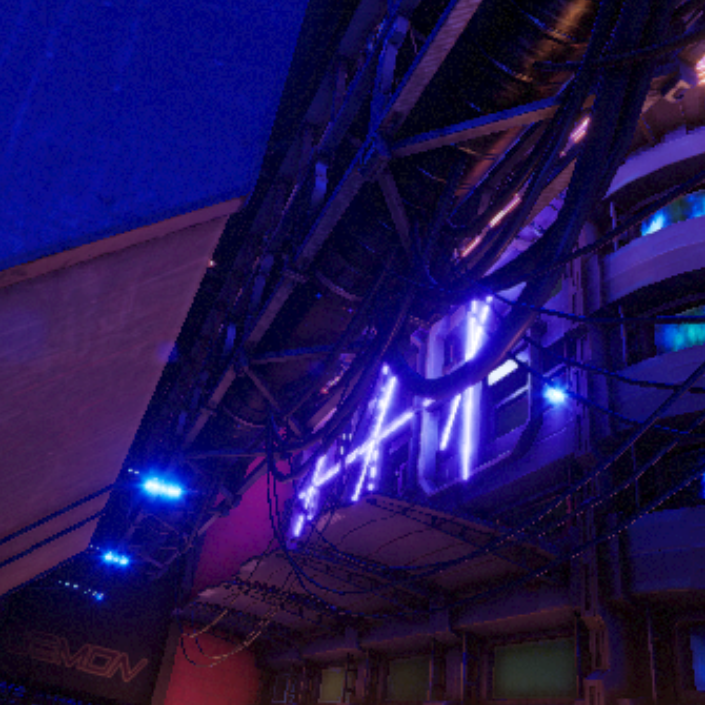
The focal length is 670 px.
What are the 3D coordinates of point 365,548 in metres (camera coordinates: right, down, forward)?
(0.19, 4.34, 15.04)

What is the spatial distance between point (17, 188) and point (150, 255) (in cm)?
85

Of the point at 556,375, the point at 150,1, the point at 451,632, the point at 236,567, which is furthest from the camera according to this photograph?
the point at 236,567

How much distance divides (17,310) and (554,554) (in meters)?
11.9

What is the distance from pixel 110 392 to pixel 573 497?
36.9ft

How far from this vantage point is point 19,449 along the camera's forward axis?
5210 millimetres

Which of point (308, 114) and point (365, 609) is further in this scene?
point (365, 609)

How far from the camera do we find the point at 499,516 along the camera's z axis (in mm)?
17176

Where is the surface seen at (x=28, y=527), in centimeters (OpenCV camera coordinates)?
(-392, 211, 759)

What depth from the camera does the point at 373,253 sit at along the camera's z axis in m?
9.07

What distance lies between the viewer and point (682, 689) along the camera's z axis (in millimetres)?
11134

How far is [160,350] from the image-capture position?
519cm

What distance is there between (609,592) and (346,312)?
6.66 meters

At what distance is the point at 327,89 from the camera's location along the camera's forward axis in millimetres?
12101

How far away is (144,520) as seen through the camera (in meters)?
21.4

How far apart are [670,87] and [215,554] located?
2708 cm

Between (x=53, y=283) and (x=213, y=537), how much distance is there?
2800 centimetres

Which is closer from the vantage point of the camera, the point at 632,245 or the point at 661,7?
the point at 661,7

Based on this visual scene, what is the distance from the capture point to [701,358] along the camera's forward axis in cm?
1297

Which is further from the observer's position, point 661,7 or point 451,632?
point 451,632

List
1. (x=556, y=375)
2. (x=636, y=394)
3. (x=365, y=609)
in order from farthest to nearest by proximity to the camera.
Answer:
(x=365, y=609) → (x=556, y=375) → (x=636, y=394)

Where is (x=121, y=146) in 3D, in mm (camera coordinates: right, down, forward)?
(-1256, -1109, 3491)

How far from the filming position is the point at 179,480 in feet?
57.0
